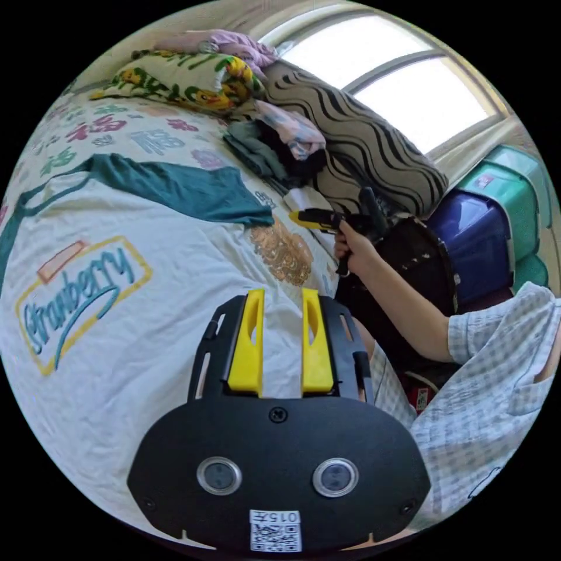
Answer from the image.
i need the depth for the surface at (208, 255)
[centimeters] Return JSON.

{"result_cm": 29.6}

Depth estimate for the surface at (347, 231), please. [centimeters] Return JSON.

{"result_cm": 34.2}

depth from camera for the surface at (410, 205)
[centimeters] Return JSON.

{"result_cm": 73.2}

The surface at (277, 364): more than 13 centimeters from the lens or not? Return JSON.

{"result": true}

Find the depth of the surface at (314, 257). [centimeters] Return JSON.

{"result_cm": 56.7}

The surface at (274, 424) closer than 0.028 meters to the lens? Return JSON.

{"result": false}

